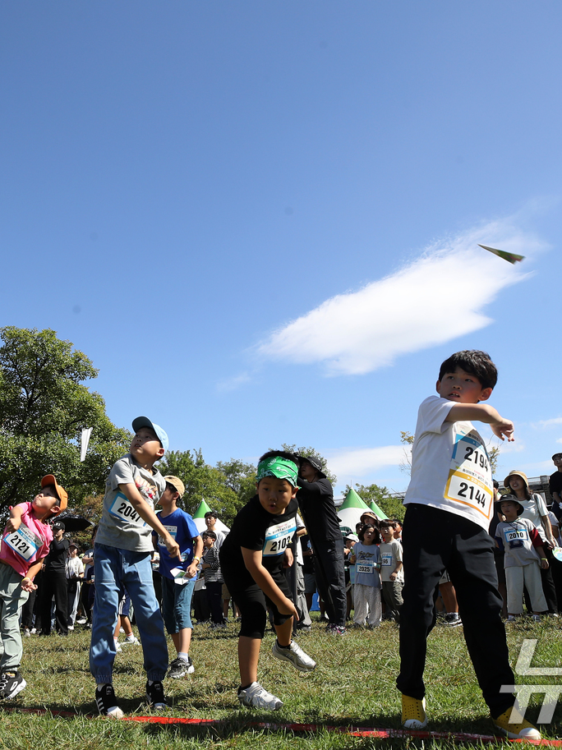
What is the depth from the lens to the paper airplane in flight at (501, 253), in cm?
373.4
